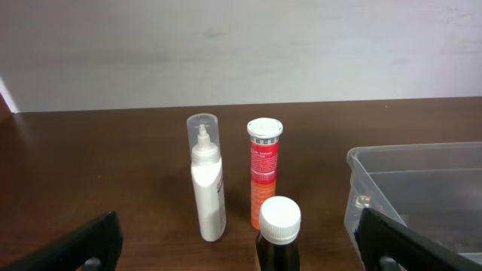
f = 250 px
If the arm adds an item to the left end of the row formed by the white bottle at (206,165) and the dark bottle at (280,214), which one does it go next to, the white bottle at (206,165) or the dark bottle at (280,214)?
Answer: The white bottle.
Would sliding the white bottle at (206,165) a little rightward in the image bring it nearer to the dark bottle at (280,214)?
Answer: Yes.
